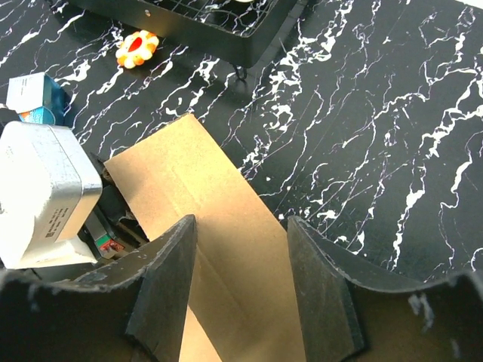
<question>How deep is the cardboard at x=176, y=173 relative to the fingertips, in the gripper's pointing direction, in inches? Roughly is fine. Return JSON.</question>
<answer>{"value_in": 1}</answer>
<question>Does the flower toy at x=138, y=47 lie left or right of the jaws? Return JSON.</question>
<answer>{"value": "left"}</answer>
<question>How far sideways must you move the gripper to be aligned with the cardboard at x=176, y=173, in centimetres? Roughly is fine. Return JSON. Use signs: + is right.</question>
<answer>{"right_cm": -3}</answer>
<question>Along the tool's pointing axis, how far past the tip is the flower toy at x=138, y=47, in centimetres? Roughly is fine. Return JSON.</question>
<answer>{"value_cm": 33}</answer>
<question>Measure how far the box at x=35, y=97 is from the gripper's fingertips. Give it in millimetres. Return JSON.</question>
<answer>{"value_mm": 361}</answer>
